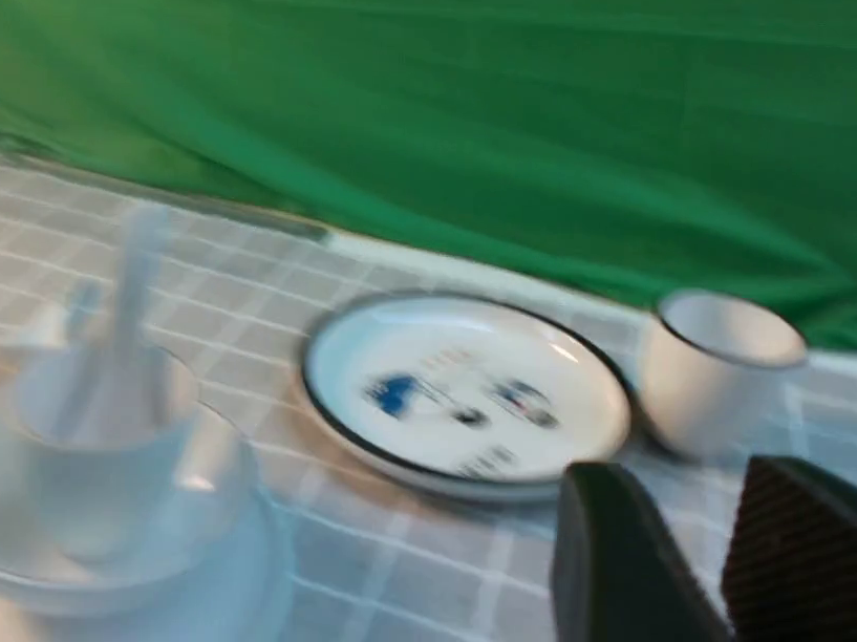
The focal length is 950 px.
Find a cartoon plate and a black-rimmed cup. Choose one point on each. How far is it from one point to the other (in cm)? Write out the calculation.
Cartoon plate: pixel (469, 394), depth ≈ 54.5 cm
Black-rimmed cup: pixel (715, 370), depth ≈ 48.3 cm
Offset across the image ≈ 11.8 cm
Depth offset = 54.5 − 48.3 = 6.2 cm
Total distance = √(offset across the image² + depth offset²) = √(11.8² + 6.2²) = 13.3 cm
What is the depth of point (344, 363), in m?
0.554
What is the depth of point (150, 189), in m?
0.754
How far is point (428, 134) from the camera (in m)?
0.691
